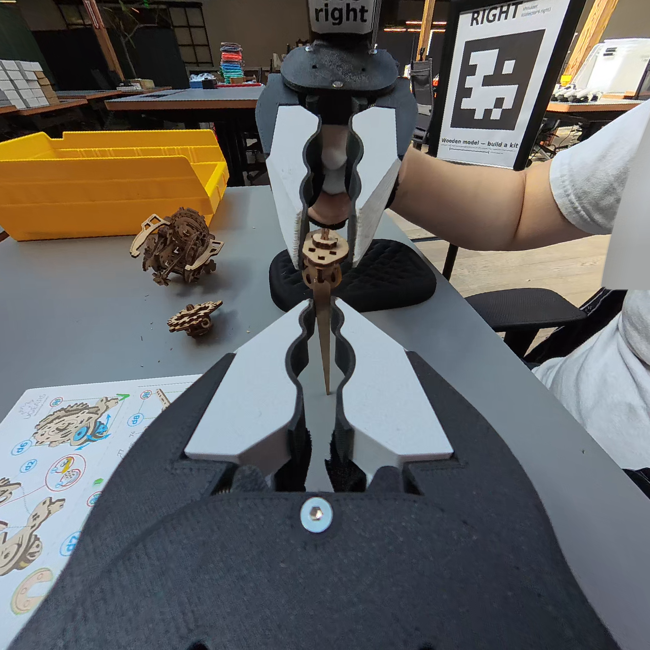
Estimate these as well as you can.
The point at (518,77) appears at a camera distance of 54.9 cm.
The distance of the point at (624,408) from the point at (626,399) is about 0.9 cm.
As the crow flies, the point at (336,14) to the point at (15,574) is 34.4 cm.
